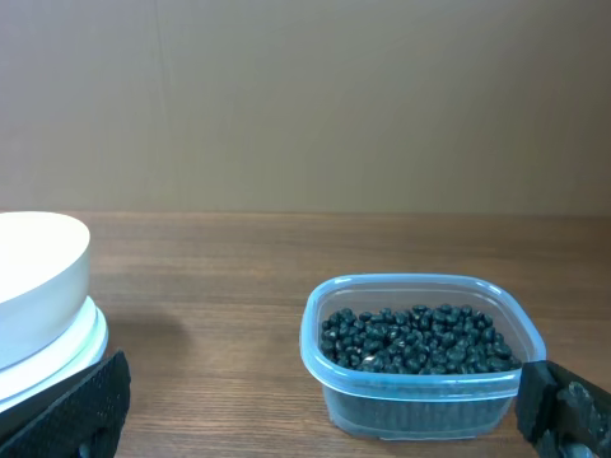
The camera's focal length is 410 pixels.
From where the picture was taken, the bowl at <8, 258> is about 37.2 centimeters away.
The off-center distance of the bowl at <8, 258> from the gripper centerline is 29.5 centimeters left.
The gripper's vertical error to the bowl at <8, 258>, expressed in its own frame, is 10.9 centimeters down.
